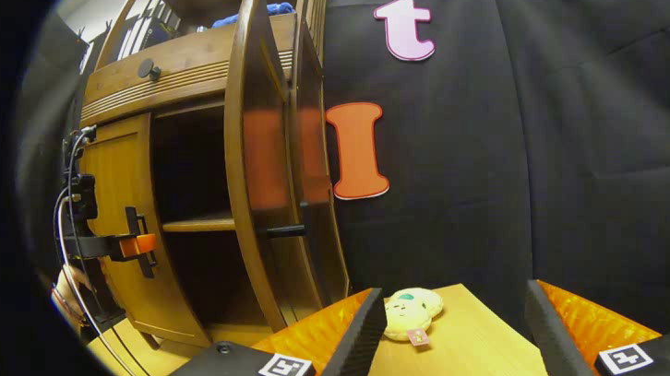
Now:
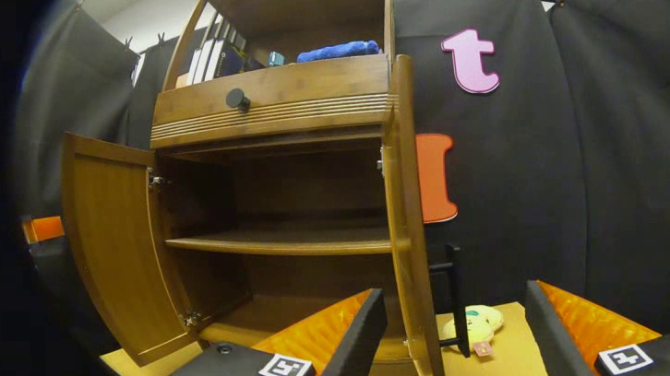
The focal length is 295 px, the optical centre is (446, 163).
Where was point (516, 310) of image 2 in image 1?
[459, 293]
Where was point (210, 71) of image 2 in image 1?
[136, 48]
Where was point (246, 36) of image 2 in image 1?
[181, 15]
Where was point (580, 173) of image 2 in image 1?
[520, 145]
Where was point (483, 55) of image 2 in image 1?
[418, 23]
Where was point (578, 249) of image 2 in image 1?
[521, 225]
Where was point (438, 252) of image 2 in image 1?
[362, 230]
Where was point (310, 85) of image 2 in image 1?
[216, 49]
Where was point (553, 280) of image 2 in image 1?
[496, 259]
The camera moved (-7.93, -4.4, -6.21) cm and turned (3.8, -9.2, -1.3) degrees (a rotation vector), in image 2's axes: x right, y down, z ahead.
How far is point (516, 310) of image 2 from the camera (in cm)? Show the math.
Match in image 1: (459, 293)
Lens distortion: too large to triangulate
Depth by eye ~ 88.8 cm
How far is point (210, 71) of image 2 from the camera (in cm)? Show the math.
Match in image 1: (136, 48)
Lens distortion: too large to triangulate
Depth by eye ~ 56.8 cm
